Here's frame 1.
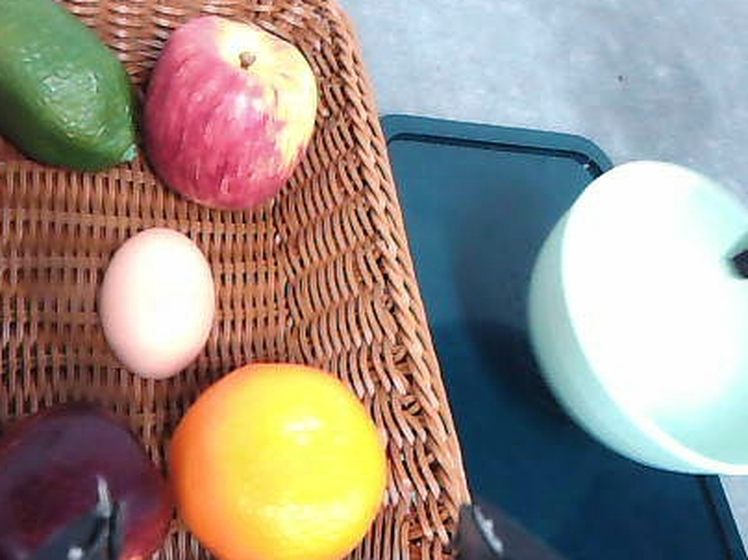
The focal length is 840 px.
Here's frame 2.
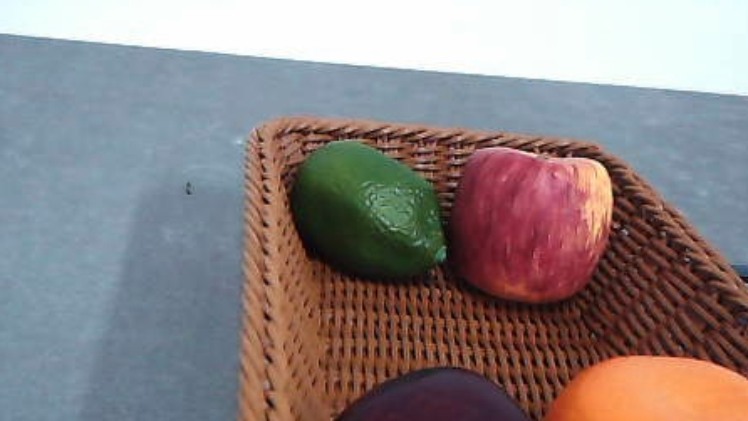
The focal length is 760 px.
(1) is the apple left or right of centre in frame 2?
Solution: right
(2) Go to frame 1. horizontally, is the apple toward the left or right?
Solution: left
